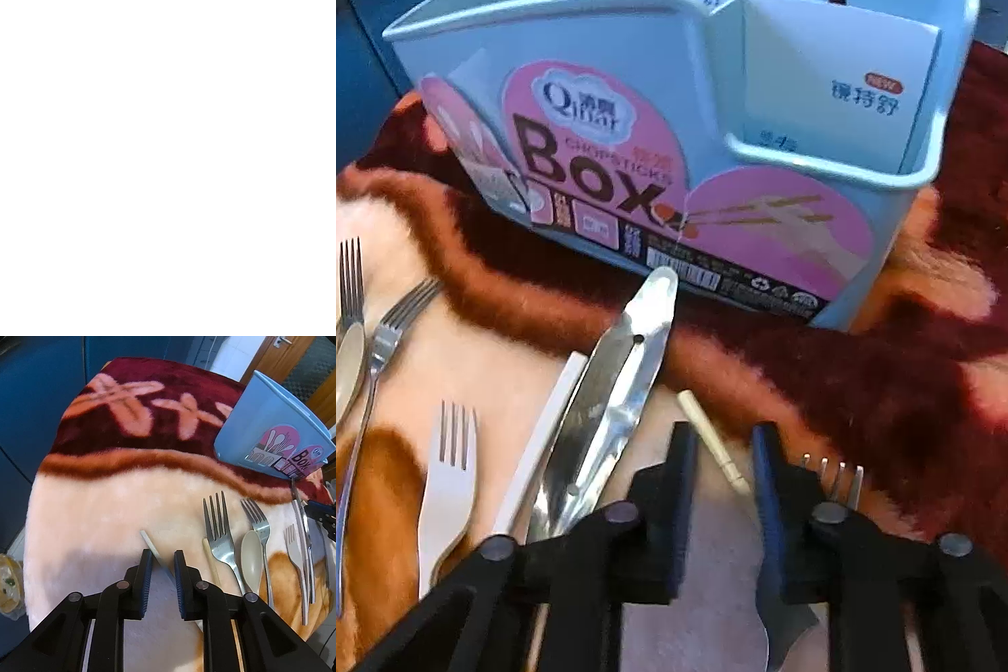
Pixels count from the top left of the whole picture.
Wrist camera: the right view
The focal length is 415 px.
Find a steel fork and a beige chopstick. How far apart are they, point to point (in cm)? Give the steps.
Steel fork: at (833, 476), depth ~ 11.6 cm
Beige chopstick: at (710, 439), depth ~ 12.4 cm
Gap across the image ~ 3.9 cm
Depth gap = 12.4 - 11.6 = 0.8 cm
Distance = sqrt(gap across the image**2 + depth gap**2) = sqrt(3.9**2 + 0.8**2) = 4.0 cm
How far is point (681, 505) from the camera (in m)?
0.084
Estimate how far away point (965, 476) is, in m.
0.112
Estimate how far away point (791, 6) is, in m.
0.093
